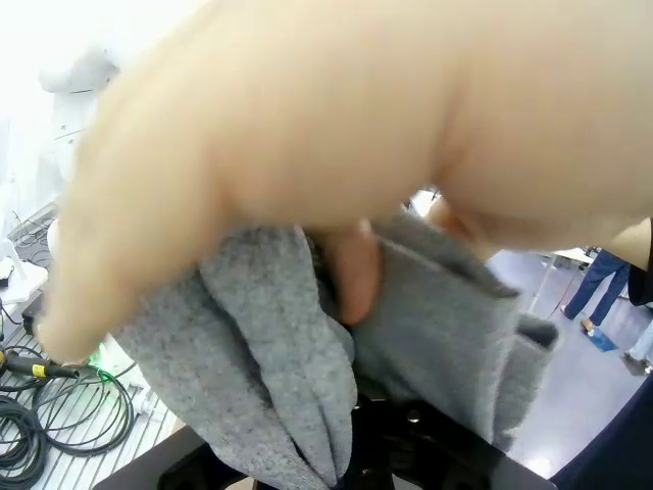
The camera is separated from point (31, 363) by 59.6 cm.
The camera is separated from point (114, 390) by 67.4 cm.
The camera is separated from point (104, 433) by 57.9 cm.
The camera is separated from point (612, 343) by 255.0 cm.
